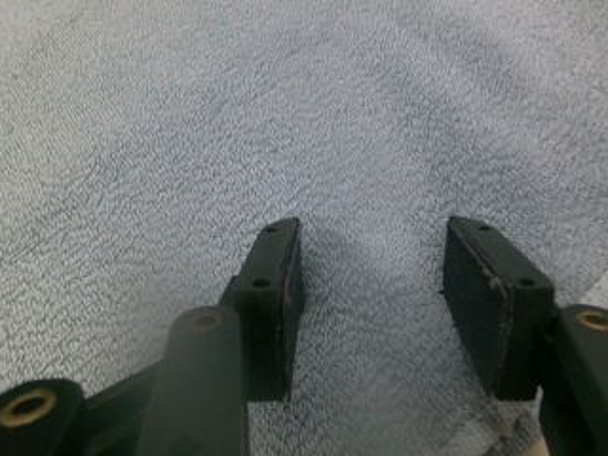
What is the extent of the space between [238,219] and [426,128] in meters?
0.073

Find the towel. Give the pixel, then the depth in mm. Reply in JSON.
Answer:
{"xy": [223, 114], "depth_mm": 168}

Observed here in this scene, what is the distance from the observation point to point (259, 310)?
0.075m

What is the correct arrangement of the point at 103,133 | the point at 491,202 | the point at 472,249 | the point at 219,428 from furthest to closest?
the point at 103,133
the point at 491,202
the point at 472,249
the point at 219,428

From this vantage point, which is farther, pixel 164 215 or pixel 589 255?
pixel 164 215

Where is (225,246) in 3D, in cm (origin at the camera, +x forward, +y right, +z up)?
(13.3, -2.5, -0.6)

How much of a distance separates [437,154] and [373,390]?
0.080m

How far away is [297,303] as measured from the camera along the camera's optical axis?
9.4 centimetres

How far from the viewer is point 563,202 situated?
115 millimetres

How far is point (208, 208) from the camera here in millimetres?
144

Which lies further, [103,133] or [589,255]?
[103,133]

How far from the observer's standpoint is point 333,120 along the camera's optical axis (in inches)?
6.25

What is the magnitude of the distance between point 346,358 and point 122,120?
135 millimetres

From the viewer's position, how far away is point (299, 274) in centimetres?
9.8

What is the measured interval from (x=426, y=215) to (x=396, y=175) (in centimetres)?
1.9

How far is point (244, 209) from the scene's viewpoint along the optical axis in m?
0.141

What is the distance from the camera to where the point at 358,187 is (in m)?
0.137

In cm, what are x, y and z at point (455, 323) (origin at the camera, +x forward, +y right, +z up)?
(9.2, 3.5, -2.2)
